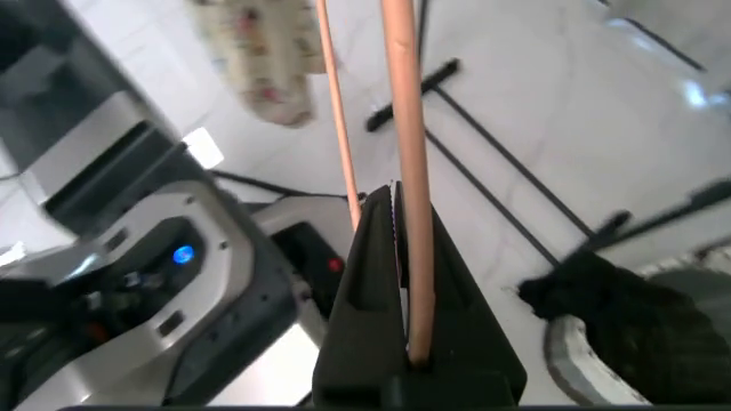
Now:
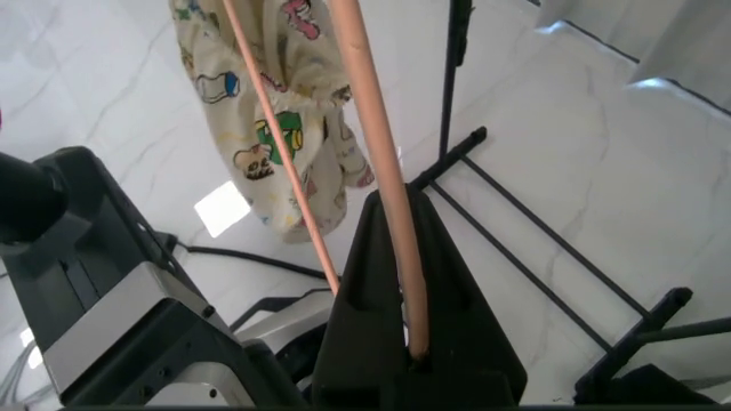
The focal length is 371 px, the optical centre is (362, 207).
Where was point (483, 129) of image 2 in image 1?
[456, 60]
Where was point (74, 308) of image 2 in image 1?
[51, 135]
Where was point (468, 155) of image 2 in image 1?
[441, 86]
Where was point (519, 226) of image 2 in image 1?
[483, 153]
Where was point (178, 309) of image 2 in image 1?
[155, 136]
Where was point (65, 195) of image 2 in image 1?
[36, 31]
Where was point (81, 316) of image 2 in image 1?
[58, 141]
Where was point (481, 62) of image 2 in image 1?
out of view
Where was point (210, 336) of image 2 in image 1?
[186, 161]
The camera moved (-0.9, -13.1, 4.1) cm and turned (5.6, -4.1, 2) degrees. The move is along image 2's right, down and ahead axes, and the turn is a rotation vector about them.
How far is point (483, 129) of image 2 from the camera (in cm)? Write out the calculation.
Same point in image 1: (456, 60)
Lens distortion: small
Without the rotation = (456, 60) rotated by (-5.6, 4.1, -2) degrees = (477, 94)
Shift in y = 94 - 129 = -35 px
Pixels from centre = 94 - 207 = -113 px
Depth = (focal length * move down - pixels from centre * move ahead) / shift = (371 * (-13.1) - (-113) * 4.1) / (-35) = (-4860.1 - (-463.3)) / (-35) = -4396.8 / (-35) = 125.6 cm
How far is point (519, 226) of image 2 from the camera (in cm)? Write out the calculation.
Same point in image 1: (483, 153)
Lens distortion: small
Without the rotation = (483, 153) rotated by (-5.6, 4.1, -2) degrees = (510, 184)
Shift in y = 184 - 226 = -42 px
Pixels from centre = 184 - 207 = -23 px
Depth = (focal length * move down - pixels from centre * move ahead) / shift = (371 * (-13.1) - (-23) * 4.1) / (-42) = (-4860.1 - (-94.3)) / (-42) = -4765.8 / (-42) = 113.5 cm
